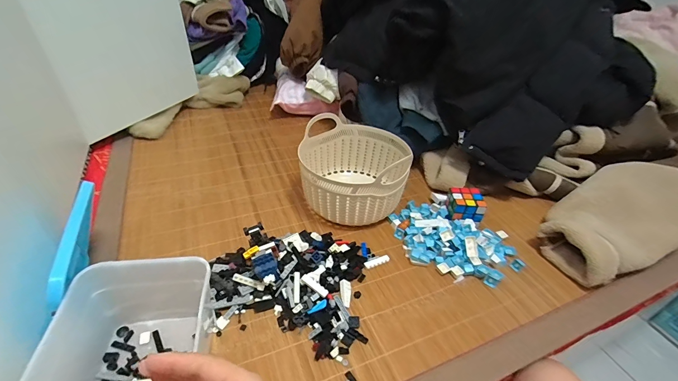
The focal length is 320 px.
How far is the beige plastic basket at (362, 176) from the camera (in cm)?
66.9
